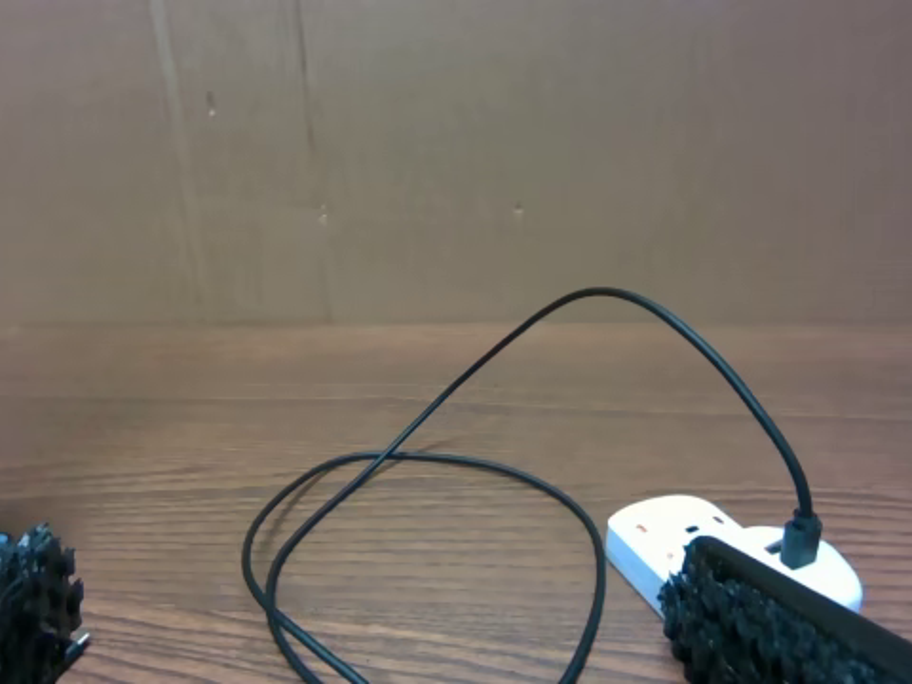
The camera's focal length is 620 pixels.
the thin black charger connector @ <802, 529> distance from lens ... 9.2 inches
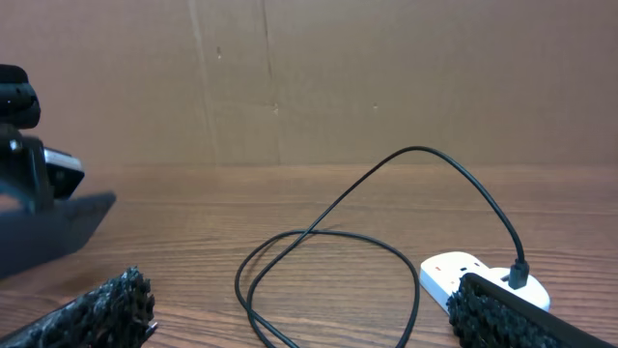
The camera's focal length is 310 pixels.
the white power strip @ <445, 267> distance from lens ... 12.3 inches
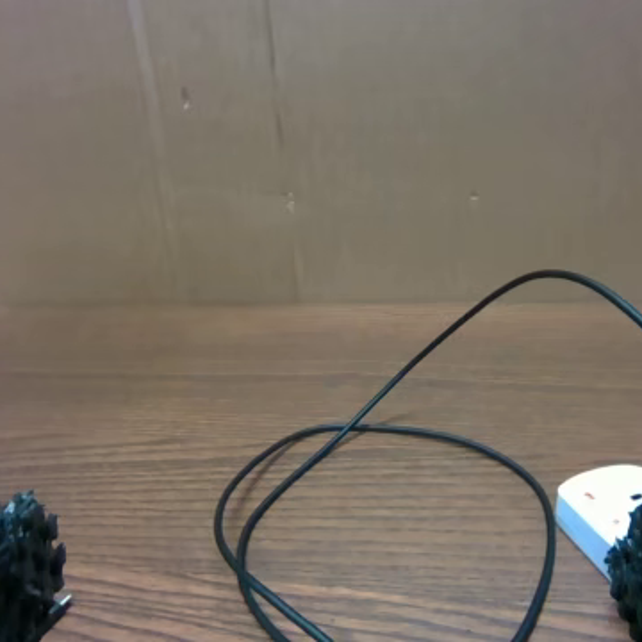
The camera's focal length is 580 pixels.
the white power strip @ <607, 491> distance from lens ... 12.4 inches
